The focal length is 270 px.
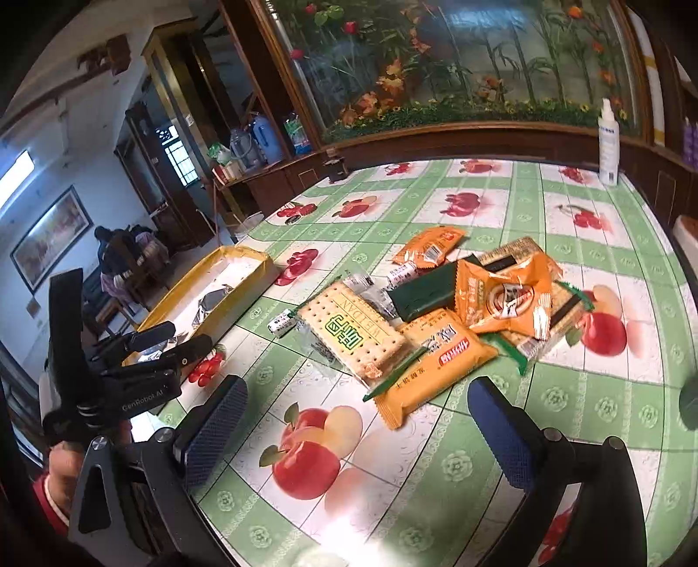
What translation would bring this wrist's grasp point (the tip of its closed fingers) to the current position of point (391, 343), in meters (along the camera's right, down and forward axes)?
(0.025, -0.005, 0.065)

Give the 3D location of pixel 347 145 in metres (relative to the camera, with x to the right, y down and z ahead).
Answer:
(-0.045, -0.843, 1.284)

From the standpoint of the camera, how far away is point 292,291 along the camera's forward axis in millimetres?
360

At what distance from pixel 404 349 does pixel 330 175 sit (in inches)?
24.53

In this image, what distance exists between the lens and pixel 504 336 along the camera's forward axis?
0.186 metres

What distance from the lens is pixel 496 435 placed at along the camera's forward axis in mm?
76

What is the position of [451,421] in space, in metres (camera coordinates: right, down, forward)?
(0.069, 0.087, 0.172)

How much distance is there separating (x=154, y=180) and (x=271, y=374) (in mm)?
4086

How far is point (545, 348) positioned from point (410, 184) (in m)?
0.437

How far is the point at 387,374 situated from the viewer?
0.185 m

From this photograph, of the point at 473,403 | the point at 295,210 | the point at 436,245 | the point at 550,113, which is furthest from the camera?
the point at 550,113

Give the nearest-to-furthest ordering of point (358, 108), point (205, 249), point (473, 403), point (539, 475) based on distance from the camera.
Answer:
point (539, 475), point (473, 403), point (358, 108), point (205, 249)

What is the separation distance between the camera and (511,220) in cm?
31.6

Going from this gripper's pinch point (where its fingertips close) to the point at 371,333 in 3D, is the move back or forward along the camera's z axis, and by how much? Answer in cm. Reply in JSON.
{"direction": "forward", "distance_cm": 7.1}

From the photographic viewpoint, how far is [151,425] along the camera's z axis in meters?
0.251

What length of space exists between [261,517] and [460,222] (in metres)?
0.412

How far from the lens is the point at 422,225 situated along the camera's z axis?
372 millimetres

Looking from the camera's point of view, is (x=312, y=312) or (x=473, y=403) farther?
(x=312, y=312)

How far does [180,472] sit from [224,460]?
18.9 centimetres

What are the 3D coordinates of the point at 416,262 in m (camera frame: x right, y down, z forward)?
(0.067, -0.042, 0.291)

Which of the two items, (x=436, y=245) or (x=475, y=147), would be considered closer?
(x=436, y=245)

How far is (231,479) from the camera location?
181 millimetres

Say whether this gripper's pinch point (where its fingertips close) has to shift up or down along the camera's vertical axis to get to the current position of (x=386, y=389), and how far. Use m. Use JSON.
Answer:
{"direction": "down", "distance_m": 0.028}

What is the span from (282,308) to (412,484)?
0.257 m

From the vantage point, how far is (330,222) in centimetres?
48.4

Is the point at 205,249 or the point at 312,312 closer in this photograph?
the point at 312,312

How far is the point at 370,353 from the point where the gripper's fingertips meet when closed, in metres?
0.064
